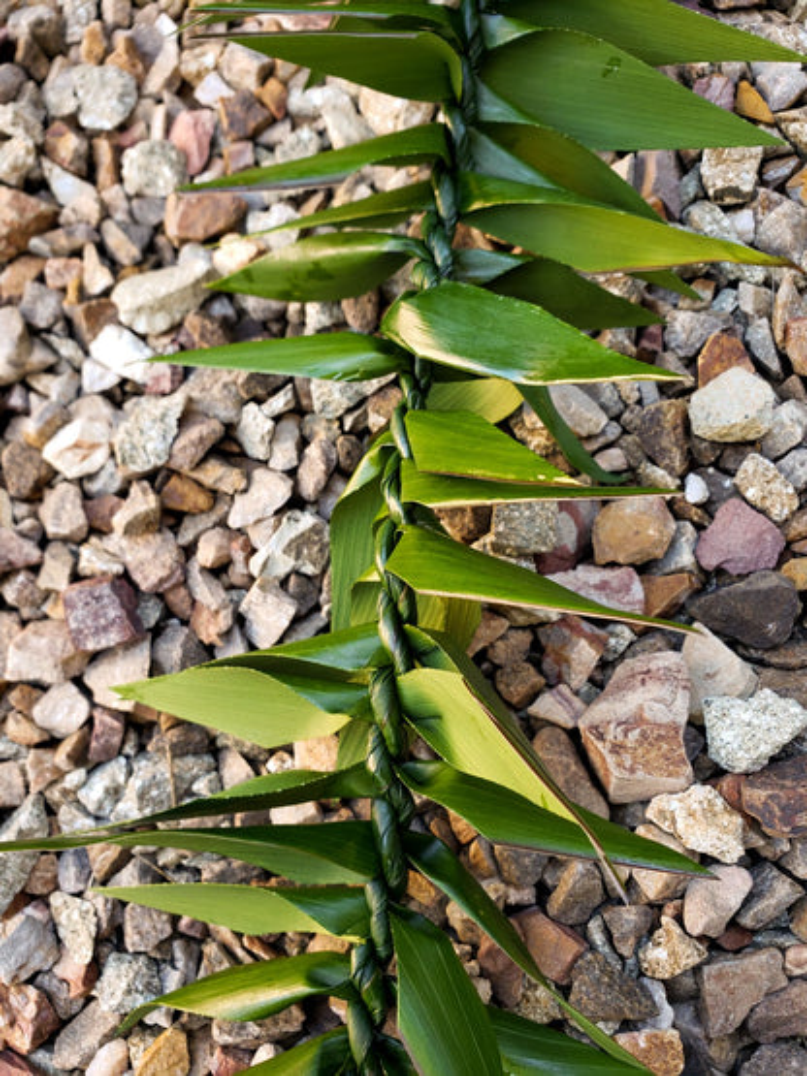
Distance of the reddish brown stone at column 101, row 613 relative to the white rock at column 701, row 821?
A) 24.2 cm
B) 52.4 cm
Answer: A) 24.2 cm
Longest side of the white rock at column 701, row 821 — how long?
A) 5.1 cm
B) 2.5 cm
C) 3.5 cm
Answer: C) 3.5 cm
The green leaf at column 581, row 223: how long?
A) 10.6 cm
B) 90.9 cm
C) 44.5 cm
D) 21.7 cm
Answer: A) 10.6 cm
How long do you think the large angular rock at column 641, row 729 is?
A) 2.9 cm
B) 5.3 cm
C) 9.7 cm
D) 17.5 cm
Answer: B) 5.3 cm
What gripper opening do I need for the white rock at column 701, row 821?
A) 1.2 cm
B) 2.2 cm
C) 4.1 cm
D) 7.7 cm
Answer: B) 2.2 cm
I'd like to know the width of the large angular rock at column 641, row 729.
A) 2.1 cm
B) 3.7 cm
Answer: B) 3.7 cm
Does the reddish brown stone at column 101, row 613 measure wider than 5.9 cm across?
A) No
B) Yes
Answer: A) No
